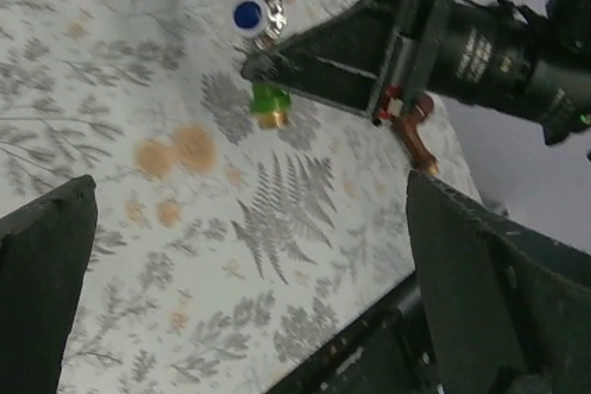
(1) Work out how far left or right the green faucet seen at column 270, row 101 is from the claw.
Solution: 0.4 in right.
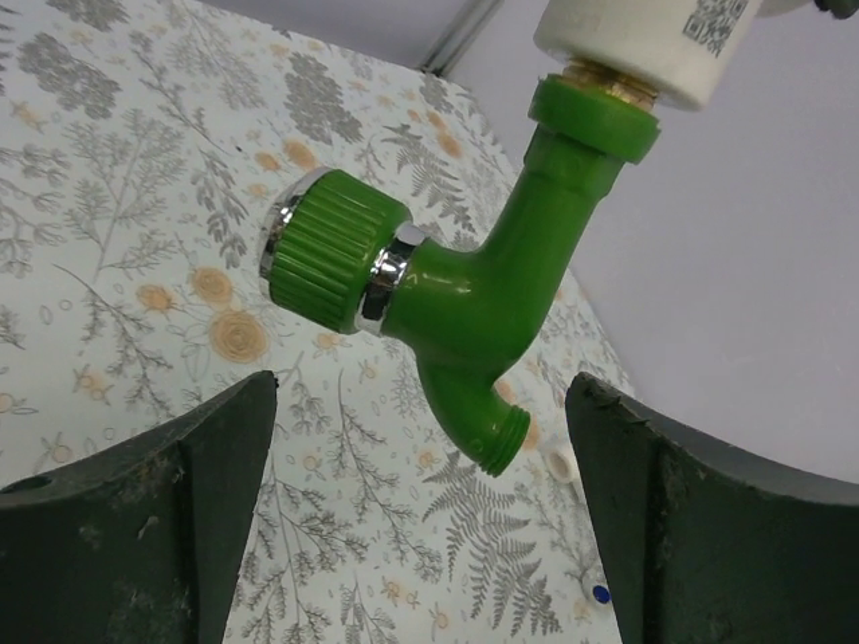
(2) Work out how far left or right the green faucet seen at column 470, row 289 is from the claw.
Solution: 0.5 in right.
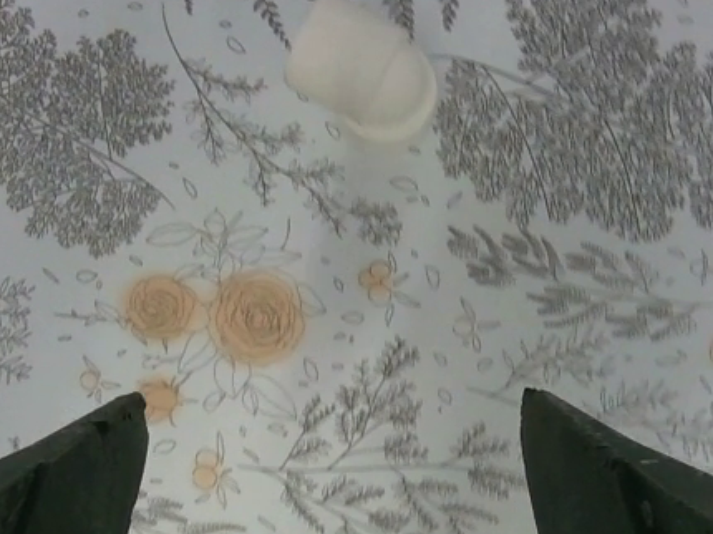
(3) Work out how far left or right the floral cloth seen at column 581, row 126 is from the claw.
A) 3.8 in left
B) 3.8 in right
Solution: B
